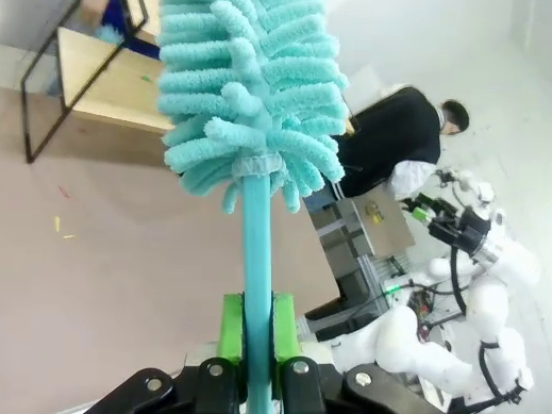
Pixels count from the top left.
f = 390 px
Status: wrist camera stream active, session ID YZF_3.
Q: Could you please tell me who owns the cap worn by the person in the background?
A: I'm sorry, but the photo can't show who owns the cap.
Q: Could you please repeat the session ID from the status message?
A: The session ID is YZF_3.
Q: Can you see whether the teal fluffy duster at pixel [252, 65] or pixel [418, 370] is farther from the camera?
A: The more distant is pixel [418, 370].
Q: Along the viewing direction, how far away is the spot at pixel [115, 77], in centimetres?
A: Looks like 64.5 cm.
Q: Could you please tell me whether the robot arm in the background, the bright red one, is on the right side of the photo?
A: Yes, but it's white, not red.
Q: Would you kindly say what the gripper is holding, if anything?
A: The gripper is holding the handle of a teal fluffy duster.
